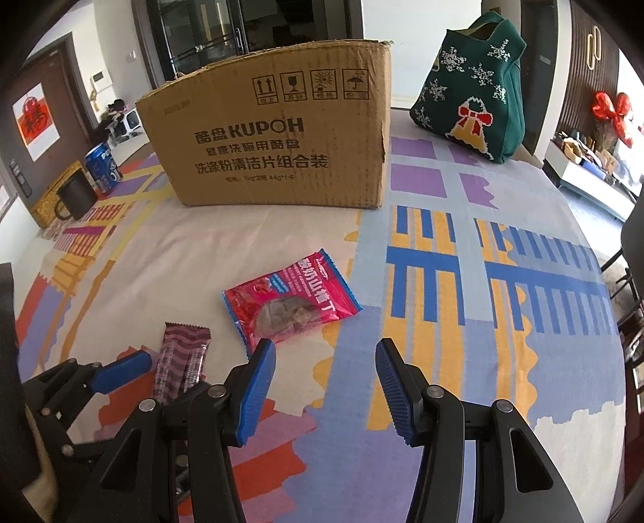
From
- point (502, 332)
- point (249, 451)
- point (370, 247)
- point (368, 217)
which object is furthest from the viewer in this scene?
point (368, 217)

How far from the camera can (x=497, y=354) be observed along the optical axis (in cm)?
13.3

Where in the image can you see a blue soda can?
[102, 165]

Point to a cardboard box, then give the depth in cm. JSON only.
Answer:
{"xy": [273, 141], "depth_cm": 17.2}

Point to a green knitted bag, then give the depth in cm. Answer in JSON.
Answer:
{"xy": [471, 88], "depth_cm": 20.9}

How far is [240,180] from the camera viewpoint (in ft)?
0.695

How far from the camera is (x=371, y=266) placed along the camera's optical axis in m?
0.184

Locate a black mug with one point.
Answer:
[74,197]

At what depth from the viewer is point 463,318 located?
152 mm

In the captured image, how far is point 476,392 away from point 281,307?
0.450 feet

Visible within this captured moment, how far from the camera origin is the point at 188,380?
0.134m

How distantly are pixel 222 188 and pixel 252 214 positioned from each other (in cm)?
4.3

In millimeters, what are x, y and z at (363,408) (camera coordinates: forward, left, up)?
(127, -22, -75)

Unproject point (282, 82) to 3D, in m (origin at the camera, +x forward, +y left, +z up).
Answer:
(0.128, 0.029, 0.132)

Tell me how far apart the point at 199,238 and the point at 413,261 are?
0.651 ft

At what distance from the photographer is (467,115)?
0.776ft

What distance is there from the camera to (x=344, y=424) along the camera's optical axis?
12.3cm

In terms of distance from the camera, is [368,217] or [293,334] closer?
[293,334]

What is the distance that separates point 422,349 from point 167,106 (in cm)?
27.6

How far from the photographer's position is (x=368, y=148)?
165 mm

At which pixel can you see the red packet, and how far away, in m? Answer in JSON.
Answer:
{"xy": [290, 302], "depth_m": 0.156}

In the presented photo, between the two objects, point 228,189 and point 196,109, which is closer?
point 196,109
